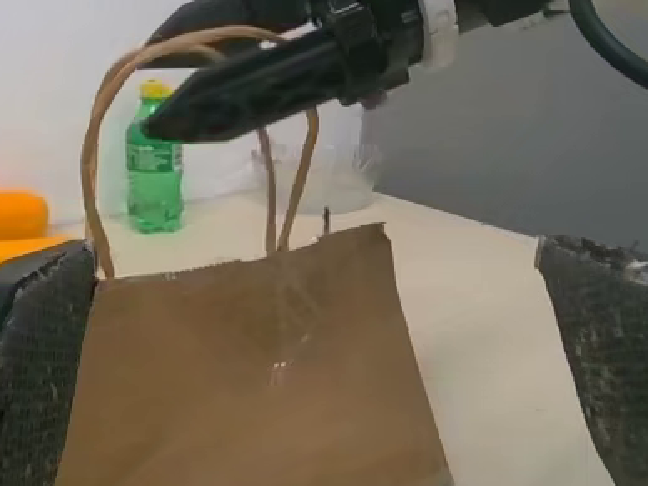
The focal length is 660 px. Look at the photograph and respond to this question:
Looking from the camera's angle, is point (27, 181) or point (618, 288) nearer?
point (618, 288)

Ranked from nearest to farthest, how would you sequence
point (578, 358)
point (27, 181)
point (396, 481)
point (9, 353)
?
1. point (9, 353)
2. point (578, 358)
3. point (396, 481)
4. point (27, 181)

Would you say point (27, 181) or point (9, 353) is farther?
point (27, 181)

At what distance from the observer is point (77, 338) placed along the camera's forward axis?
94 mm

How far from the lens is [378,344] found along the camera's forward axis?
315mm

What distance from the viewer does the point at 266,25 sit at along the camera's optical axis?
10.11 inches

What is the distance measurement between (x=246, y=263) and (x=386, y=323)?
0.087 metres

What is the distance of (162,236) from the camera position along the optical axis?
0.702 m

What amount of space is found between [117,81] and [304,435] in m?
0.163

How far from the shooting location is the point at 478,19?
0.791 ft

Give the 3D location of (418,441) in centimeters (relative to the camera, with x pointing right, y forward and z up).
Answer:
(4.4, 32.4, -9.4)

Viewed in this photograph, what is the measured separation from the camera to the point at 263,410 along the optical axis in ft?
0.896

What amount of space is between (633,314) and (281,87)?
0.531 ft

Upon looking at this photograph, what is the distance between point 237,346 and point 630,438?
0.645 ft

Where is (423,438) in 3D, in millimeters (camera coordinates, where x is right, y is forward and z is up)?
(46, 326, -93)

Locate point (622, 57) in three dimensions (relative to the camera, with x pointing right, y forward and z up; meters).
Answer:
(0.095, 0.215, 0.059)

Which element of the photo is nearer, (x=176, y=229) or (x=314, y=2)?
(x=314, y=2)

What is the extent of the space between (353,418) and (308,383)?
0.029 meters

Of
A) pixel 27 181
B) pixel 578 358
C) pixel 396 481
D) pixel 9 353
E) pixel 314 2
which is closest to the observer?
pixel 9 353

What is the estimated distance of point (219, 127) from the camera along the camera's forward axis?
0.746 feet

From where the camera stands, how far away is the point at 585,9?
219mm

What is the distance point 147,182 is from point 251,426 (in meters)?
0.470

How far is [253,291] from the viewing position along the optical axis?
0.267 metres
